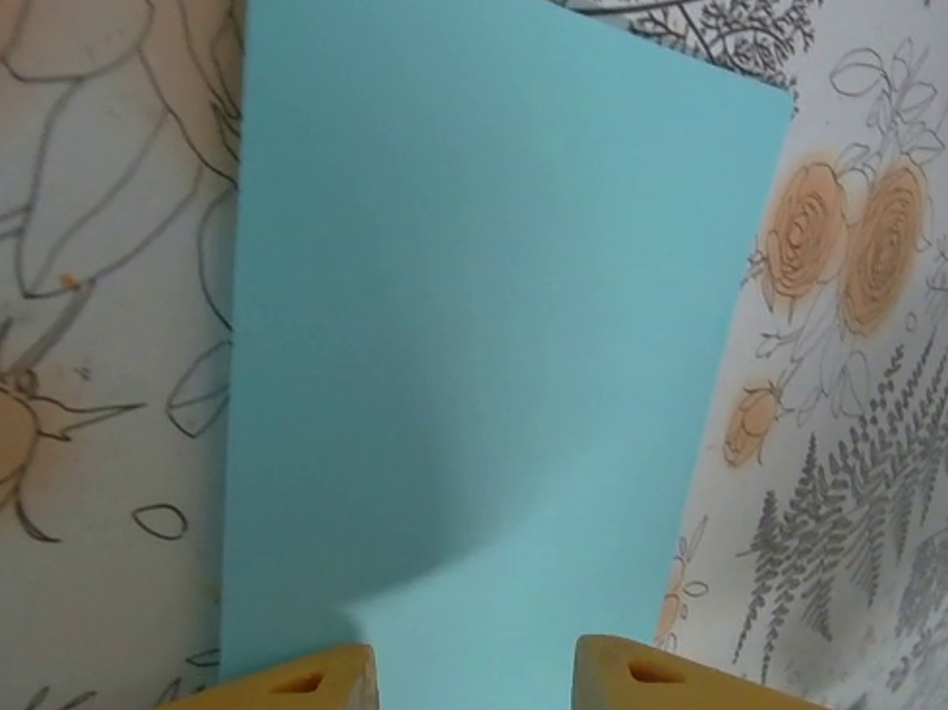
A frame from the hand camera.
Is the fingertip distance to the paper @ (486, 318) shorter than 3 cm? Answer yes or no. no
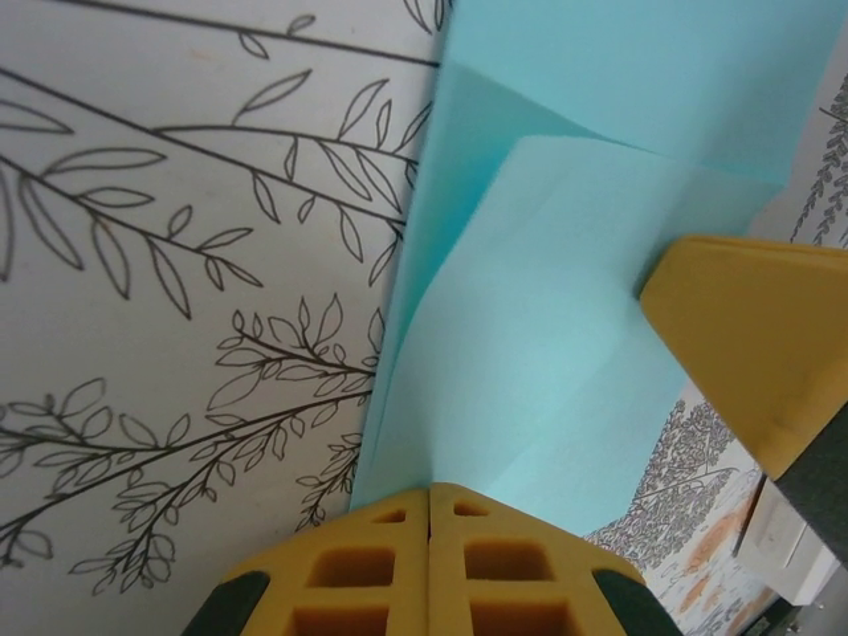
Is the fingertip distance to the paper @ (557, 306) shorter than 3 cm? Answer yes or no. no
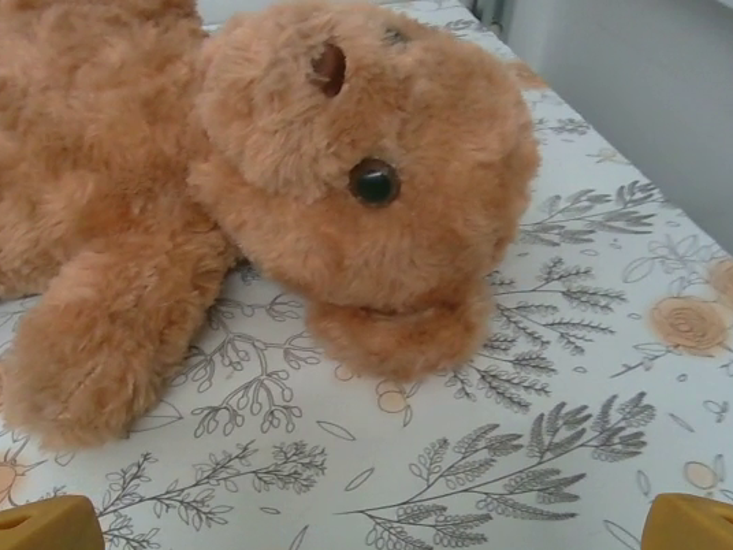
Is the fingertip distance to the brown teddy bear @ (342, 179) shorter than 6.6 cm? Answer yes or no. no
